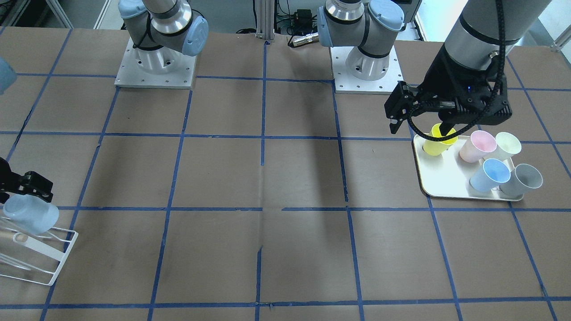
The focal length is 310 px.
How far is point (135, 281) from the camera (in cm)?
74.5
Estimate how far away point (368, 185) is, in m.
0.903
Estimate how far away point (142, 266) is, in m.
0.765
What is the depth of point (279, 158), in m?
0.934
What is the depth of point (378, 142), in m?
0.985
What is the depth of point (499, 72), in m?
0.337
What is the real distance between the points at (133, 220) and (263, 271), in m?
0.370
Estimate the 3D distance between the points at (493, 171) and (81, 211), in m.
1.145
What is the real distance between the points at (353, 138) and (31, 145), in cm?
96.6
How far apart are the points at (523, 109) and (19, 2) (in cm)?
324.1
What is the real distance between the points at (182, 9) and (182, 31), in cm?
5.6
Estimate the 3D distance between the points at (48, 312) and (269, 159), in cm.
64.4
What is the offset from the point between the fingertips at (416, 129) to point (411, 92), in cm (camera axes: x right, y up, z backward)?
-4.4, 4.7, 8.5
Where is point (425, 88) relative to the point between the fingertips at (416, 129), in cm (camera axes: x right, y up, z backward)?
-2.8, 5.0, 9.8
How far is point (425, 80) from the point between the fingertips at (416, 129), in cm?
12.1
